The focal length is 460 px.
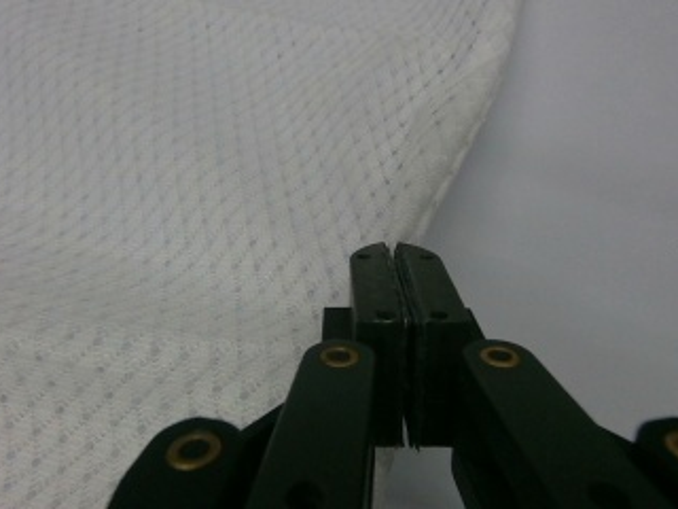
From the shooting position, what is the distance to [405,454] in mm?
109

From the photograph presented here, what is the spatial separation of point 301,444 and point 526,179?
0.125 metres

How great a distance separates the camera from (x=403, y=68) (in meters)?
0.171

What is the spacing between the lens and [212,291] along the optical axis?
0.134 metres

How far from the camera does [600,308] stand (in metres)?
0.128

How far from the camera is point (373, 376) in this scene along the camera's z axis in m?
0.066

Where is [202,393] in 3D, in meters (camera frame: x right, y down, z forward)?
(-0.033, 0.033, 0.111)

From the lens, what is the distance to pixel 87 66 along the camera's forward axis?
0.174 meters

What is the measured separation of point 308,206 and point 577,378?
0.090 meters

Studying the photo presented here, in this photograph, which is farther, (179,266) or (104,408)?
(179,266)

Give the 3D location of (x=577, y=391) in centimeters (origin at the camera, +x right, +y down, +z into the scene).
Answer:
(6.2, 3.6, 11.8)

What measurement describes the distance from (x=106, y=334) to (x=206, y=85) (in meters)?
0.095

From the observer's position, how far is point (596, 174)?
0.490ft

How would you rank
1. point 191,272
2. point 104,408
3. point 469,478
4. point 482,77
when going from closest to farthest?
point 469,478
point 104,408
point 191,272
point 482,77

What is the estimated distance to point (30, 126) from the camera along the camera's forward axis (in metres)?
0.162

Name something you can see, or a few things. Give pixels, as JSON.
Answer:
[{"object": "mesh", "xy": [168, 191]}]

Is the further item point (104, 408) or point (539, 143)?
point (539, 143)

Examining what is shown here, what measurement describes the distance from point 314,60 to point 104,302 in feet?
0.368
